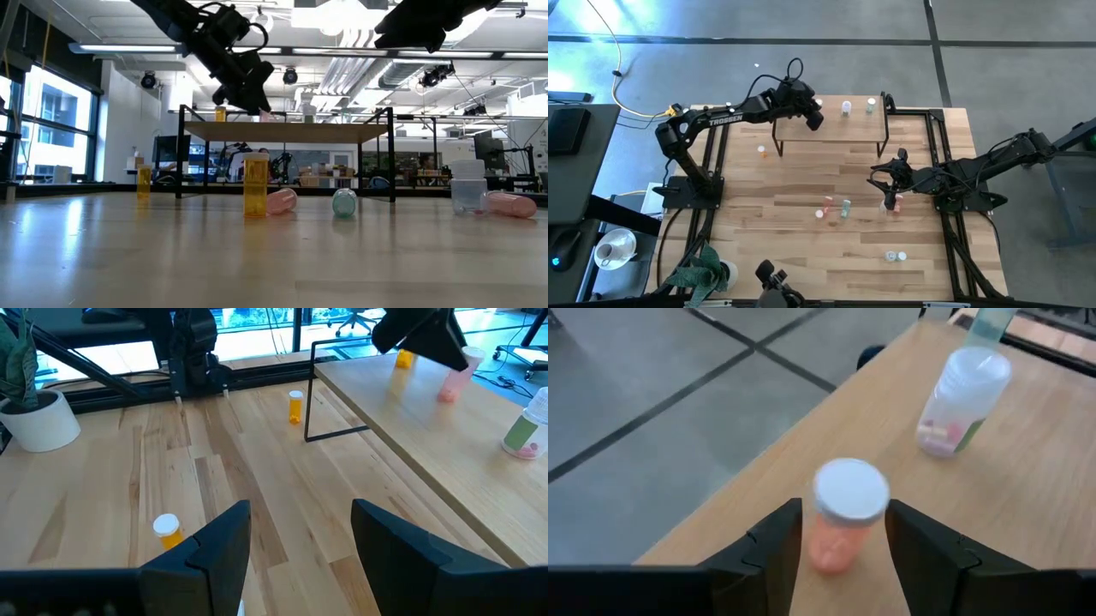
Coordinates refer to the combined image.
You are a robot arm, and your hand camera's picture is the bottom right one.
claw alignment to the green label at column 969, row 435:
8 centimeters to the right and 1 centimeter up
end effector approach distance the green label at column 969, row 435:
7 centimeters
